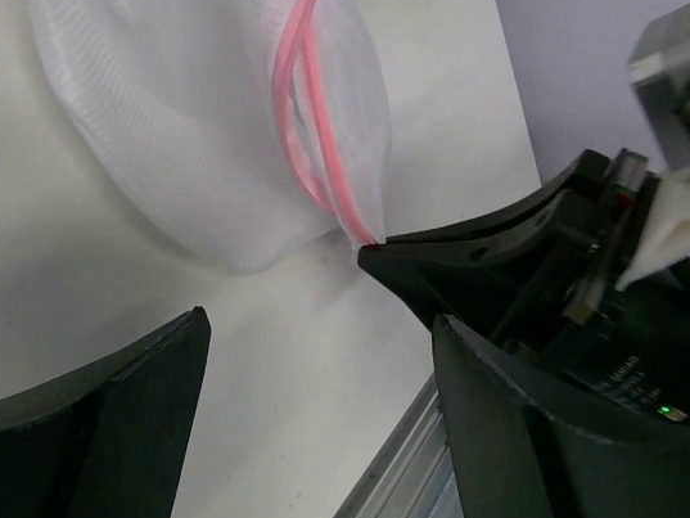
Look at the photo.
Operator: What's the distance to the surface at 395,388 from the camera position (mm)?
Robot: 359 mm.
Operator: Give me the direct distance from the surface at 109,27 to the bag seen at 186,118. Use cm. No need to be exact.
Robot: 5 cm.
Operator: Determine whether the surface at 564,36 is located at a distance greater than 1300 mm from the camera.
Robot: Nope.
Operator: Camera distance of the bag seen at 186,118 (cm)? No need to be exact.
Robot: 23 cm.
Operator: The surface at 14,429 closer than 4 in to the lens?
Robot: Yep.
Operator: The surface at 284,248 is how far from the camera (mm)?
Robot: 283 mm.
